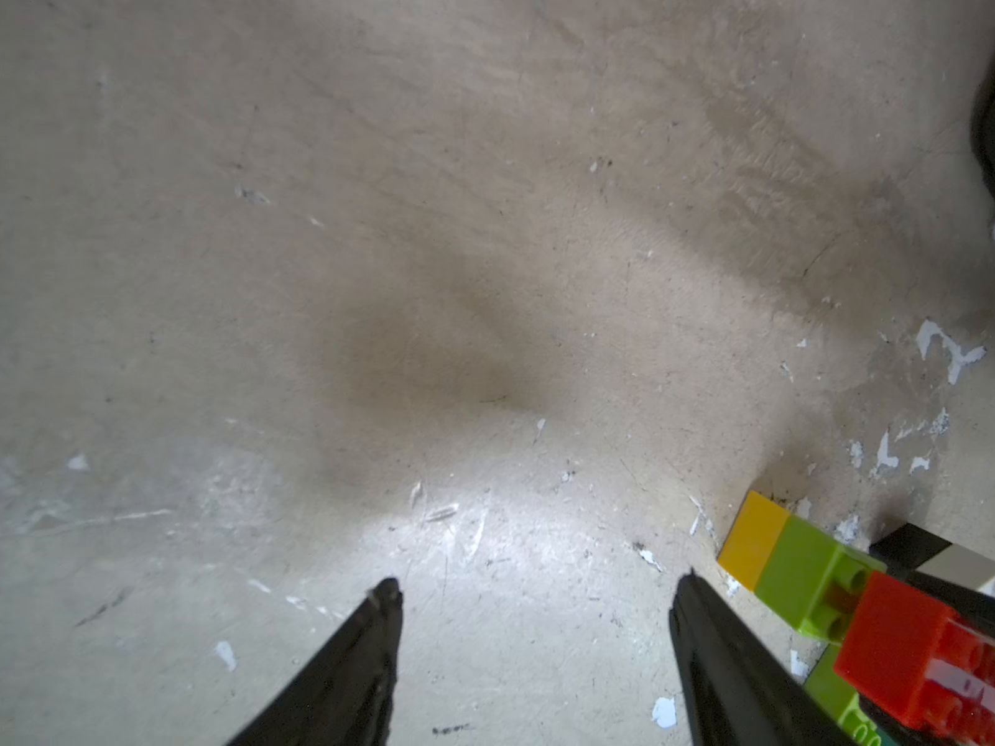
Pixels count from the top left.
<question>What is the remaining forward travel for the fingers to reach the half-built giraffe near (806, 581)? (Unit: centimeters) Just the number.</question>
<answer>3.4</answer>
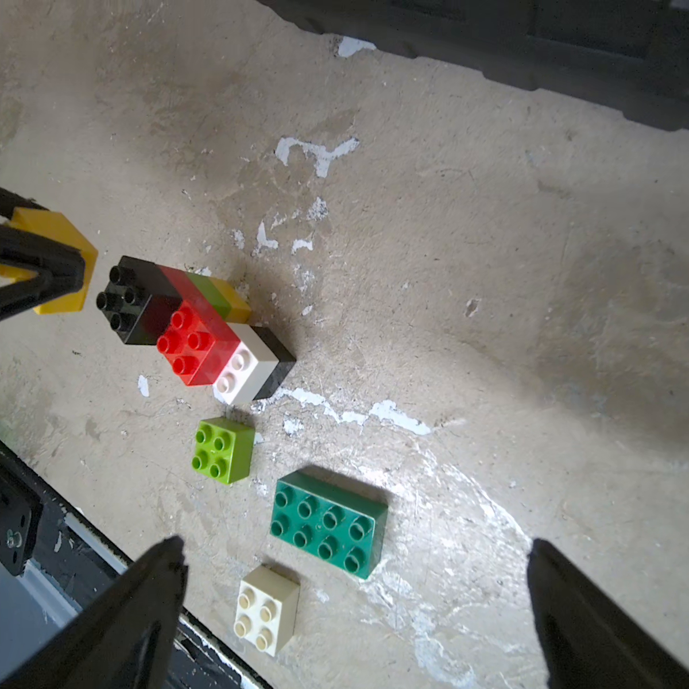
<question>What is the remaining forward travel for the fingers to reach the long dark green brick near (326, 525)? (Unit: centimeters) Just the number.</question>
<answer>8.3</answer>
